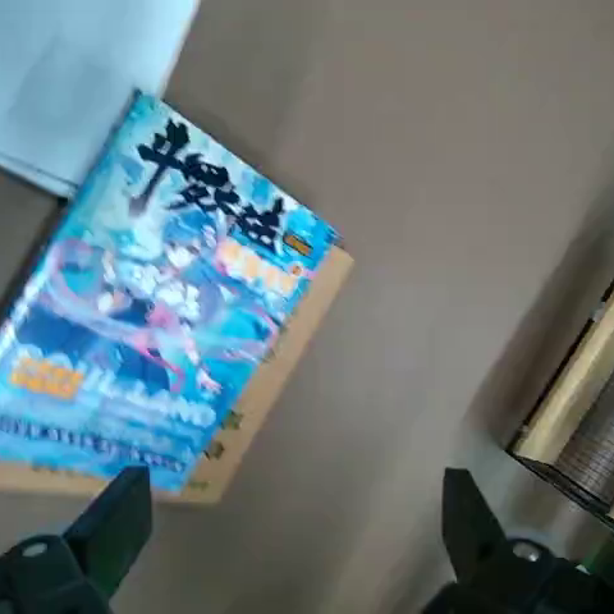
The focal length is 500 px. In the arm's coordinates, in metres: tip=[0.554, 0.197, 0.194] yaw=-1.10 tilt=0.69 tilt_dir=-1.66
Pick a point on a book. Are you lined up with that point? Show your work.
Book: pixel (172, 274)
Spot straight below the gripper: (141, 292)
Offset right in the image ≈ 0.019 m
Offset up in the image ≈ 0.007 m
Image right, in the arm's axes = (cos(yaw), sin(yaw)) = (cos(-1.10), sin(-1.10)) = (0.454, -0.891)
Image up, in the arm's axes = (-sin(yaw), cos(yaw)) = (0.891, 0.454)
Move = offset right · image right + offset up · image up = 0.019 · (0.454, -0.891) + 0.007 · (0.891, 0.454) = (0.015, -0.014) m
New position = tip + move = (0.554, 0.197) + (0.015, -0.014) = (0.569, 0.183) m
Length of the move = √(0.015² + (-0.014)²) = 0.021 m
Lined up (within 0.02 m)? 0.021 ≥ 0.02, so no
